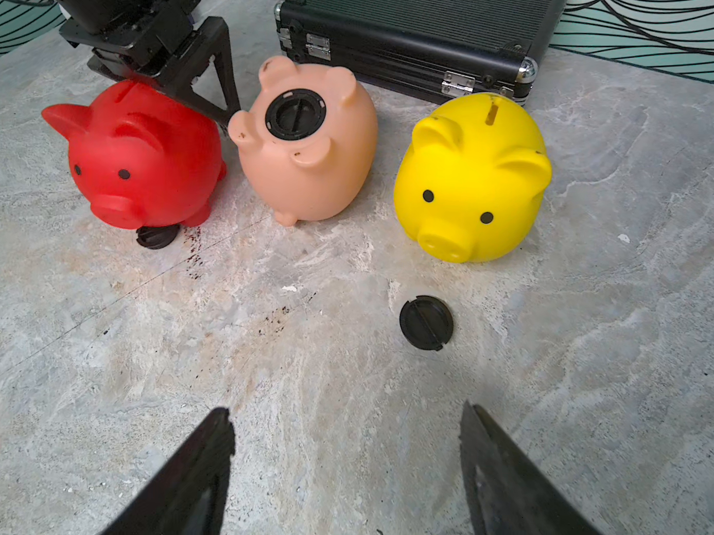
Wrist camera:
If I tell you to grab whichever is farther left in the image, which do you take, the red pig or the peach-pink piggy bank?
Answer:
The red pig.
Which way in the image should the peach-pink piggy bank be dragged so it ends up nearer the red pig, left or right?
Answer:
Left.
